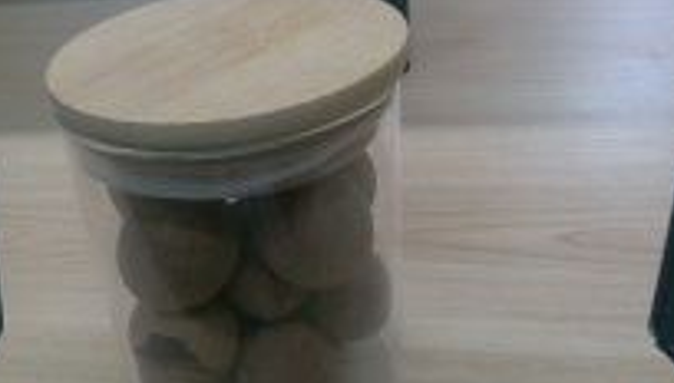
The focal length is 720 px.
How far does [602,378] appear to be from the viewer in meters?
0.171

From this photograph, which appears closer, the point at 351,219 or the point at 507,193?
the point at 351,219

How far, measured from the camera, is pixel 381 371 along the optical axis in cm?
15.6

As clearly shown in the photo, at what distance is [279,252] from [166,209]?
0.070 ft

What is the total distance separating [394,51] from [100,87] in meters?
0.053

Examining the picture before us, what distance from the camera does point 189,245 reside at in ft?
0.409

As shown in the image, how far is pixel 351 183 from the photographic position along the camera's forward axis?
5.11 inches

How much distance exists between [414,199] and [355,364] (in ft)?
0.309

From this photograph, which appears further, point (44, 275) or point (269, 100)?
point (44, 275)

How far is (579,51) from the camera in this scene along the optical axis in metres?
0.331

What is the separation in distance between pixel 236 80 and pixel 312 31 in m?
0.024

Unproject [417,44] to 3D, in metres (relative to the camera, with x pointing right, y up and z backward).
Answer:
(0.038, 0.071, -0.350)

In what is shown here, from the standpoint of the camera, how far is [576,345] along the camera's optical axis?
0.591 ft

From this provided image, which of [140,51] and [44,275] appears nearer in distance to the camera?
[140,51]

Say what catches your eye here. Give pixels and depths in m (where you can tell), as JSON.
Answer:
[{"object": "bamboo lid", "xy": [229, 64], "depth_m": 0.128}, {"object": "glass jar", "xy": [249, 252]}]

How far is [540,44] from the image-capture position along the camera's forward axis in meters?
0.341

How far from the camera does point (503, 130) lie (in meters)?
0.272

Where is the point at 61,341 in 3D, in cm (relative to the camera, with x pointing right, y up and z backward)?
(-7.3, -4.0, -18.6)
